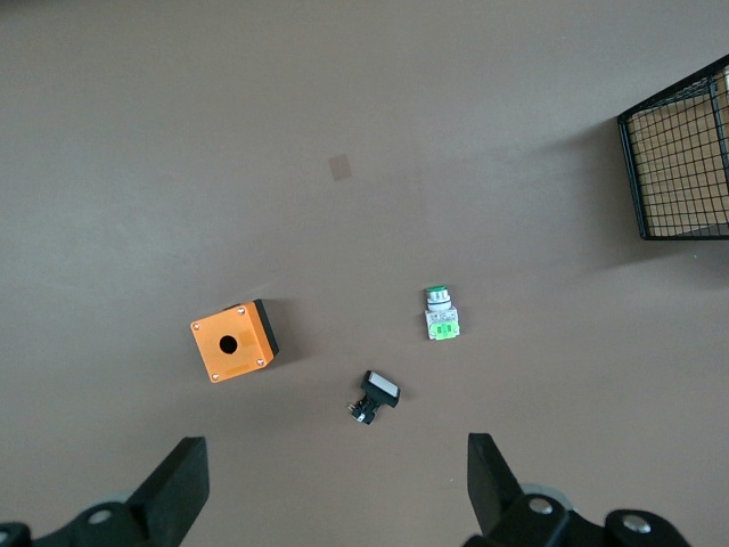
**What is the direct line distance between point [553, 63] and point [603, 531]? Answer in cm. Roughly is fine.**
57 cm.

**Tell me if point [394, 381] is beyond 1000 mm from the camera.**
No.

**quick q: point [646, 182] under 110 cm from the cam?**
Yes.

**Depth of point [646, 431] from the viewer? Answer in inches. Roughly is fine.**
22 in.

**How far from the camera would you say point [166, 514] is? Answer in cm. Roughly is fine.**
12 cm.

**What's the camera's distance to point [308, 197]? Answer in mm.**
560 mm.

